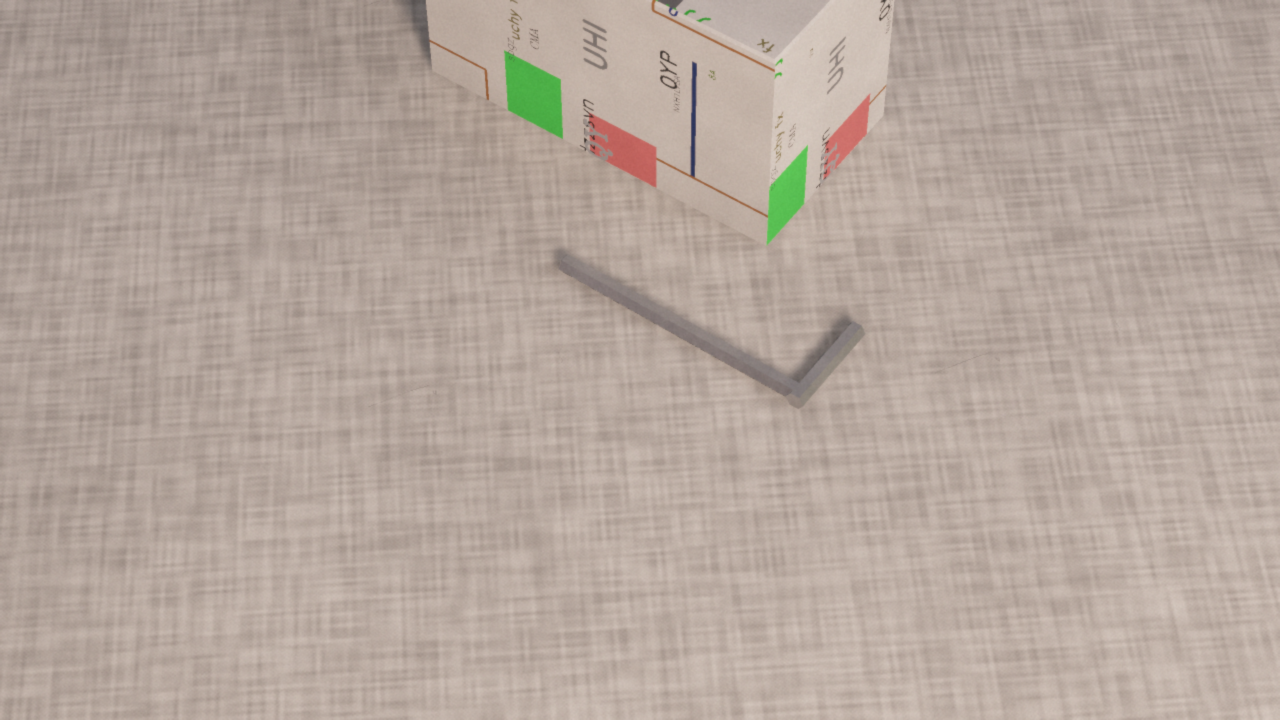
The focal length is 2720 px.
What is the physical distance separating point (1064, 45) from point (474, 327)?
0.210 m

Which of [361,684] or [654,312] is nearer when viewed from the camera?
[361,684]

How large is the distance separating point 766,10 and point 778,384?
0.338 feet

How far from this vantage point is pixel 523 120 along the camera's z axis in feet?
2.700

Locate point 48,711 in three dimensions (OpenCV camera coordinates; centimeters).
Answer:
(-15.1, 9.0, 69.6)

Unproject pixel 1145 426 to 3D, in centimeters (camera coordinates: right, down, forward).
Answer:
(13.9, 1.8, 75.0)

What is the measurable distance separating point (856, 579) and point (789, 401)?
2.38 inches

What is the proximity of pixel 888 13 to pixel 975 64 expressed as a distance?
0.199ft

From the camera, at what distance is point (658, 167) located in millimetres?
797

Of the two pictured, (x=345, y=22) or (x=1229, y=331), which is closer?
(x=1229, y=331)

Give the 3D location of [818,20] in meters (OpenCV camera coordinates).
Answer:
(0.049, -0.093, 0.743)

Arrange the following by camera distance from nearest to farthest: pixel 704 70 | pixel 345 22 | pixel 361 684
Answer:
pixel 361 684 → pixel 704 70 → pixel 345 22

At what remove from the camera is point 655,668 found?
703 mm

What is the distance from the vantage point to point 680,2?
2.445ft

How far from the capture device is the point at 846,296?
0.780m

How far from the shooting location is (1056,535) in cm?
72.8

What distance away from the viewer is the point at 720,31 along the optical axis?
738mm

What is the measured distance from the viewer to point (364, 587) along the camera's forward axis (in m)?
0.719

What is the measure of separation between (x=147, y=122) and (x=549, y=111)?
0.402ft

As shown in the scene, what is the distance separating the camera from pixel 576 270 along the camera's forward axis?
0.780 metres

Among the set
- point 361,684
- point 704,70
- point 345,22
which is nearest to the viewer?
point 361,684

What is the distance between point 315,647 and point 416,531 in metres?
0.044
